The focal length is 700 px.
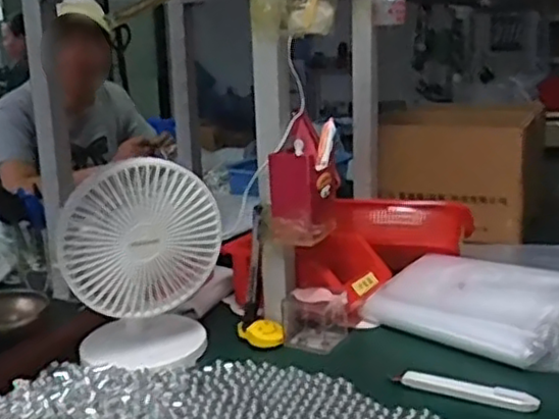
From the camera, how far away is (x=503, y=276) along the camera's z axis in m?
0.80

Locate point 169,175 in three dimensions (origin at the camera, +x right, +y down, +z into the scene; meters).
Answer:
(-0.111, -0.034, 0.710)

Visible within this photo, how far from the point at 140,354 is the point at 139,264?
4.16 inches

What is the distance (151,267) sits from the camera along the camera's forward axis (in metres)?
0.72

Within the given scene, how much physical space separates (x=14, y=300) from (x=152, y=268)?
216 mm

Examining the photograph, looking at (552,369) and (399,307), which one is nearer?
(552,369)

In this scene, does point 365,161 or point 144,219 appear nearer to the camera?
point 144,219

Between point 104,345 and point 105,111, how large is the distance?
1.08 meters

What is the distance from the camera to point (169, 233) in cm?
71.9

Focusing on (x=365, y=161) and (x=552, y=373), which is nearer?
(x=552, y=373)

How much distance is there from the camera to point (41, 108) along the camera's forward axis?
927 mm

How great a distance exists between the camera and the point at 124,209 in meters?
0.70

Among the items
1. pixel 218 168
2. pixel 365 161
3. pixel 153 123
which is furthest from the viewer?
pixel 153 123

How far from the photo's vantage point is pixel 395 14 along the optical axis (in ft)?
3.16

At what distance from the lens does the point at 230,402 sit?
661 mm

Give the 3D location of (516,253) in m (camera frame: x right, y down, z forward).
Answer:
(0.349, 0.064, 1.026)

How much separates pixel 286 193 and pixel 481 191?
0.44 meters

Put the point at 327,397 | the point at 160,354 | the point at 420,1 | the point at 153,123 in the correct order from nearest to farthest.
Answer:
1. the point at 327,397
2. the point at 160,354
3. the point at 153,123
4. the point at 420,1

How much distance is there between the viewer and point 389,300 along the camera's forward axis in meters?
0.82

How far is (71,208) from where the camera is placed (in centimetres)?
68.8

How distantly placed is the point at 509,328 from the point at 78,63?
1238 millimetres

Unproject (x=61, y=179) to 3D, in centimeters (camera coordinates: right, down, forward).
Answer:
(-28.8, -3.9, 92.8)

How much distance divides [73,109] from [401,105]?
82.5 cm
